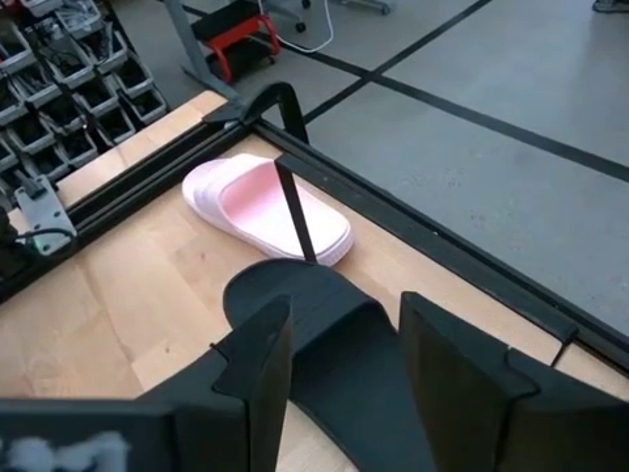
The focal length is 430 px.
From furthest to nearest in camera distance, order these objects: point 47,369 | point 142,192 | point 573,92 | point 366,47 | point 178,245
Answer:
point 366,47 → point 573,92 → point 142,192 → point 178,245 → point 47,369

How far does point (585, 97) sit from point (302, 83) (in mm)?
1357

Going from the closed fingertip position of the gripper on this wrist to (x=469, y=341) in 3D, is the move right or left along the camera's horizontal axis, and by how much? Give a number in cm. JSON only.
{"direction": "right", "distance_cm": 2.0}

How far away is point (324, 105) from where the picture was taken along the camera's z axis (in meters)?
2.17

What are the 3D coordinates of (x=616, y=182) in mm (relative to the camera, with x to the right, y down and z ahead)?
(1043, -183, 1482)

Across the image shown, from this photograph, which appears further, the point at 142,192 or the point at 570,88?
the point at 570,88

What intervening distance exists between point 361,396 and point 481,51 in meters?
2.31

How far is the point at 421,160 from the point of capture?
174.8cm

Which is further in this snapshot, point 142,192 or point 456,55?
point 456,55

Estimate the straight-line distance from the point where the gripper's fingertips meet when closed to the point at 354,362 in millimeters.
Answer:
211

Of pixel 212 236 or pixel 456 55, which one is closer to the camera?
pixel 212 236

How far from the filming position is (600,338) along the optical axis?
0.33 m

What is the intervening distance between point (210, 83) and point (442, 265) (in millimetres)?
2338

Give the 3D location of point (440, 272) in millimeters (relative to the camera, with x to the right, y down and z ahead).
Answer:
(121, 35, 412)

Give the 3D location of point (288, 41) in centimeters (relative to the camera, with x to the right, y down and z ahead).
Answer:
(-16.7, -126.0, 274.5)

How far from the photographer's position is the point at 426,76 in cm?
214.1

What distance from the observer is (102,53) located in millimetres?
1878

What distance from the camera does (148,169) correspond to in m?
0.61

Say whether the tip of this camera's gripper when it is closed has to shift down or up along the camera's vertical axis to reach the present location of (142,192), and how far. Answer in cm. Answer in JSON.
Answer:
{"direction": "up", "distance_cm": 7.9}

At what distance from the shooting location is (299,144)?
1.829 ft

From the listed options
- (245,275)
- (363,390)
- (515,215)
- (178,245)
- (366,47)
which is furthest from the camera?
(366,47)

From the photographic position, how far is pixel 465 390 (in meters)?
0.07

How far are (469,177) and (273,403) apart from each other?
168.8cm

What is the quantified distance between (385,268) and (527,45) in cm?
221.2

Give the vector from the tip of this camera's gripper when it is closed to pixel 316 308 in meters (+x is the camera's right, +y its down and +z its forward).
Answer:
(-0.006, 0.031, 0.187)

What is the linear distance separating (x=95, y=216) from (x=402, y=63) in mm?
2076

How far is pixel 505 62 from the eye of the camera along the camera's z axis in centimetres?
208.2
